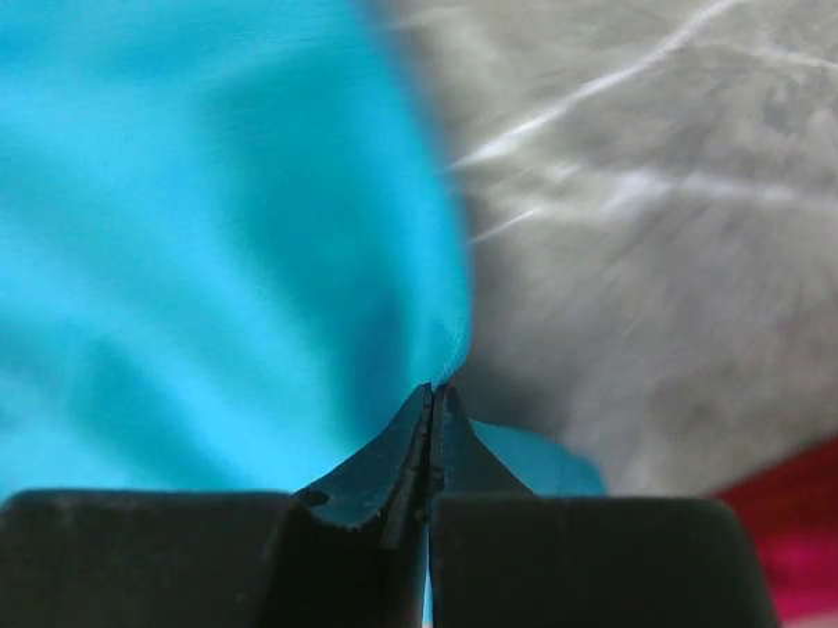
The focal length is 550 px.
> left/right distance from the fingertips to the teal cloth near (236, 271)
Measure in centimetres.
5.6 left
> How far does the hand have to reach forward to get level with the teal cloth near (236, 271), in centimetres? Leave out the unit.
2.9
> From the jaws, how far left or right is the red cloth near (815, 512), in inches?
4.7 right
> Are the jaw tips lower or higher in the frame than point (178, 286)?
lower
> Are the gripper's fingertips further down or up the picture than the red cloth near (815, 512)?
up
